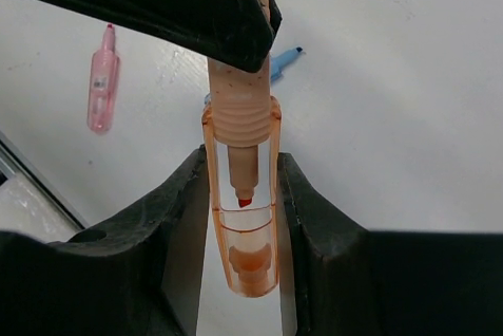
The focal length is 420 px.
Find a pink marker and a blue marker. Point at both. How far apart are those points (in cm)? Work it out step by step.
Pink marker: at (105, 62), depth: about 43.6 cm
Blue marker: at (290, 55), depth: about 42.5 cm
Offset in the image plane: about 19.4 cm
Depth offset = 43.6 - 42.5 = 1.1 cm
Distance = sqrt(offset in the image plane^2 + depth offset^2) = sqrt(19.4^2 + 1.1^2) = 19.4 cm
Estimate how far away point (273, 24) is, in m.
0.132
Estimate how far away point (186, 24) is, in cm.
11.1
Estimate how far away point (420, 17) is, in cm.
42.6
